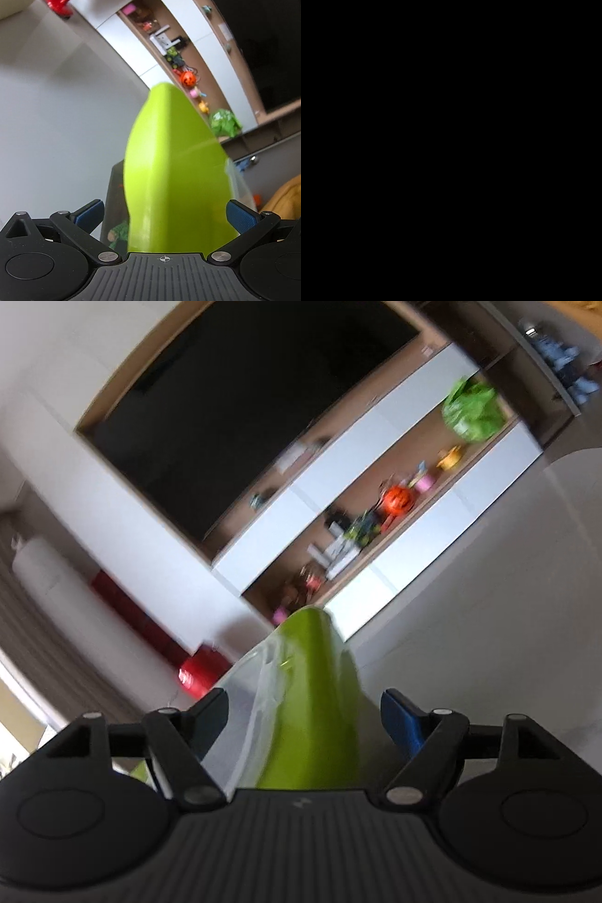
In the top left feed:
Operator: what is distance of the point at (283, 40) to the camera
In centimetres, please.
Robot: about 116.3 cm
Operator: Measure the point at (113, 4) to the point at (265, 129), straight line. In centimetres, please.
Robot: about 204.9 cm
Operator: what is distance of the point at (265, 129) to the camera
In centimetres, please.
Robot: about 200.2 cm
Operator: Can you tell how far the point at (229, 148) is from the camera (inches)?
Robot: about 89.4 in
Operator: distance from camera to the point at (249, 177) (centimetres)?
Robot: about 257.9 cm
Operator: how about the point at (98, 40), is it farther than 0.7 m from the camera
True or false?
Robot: true
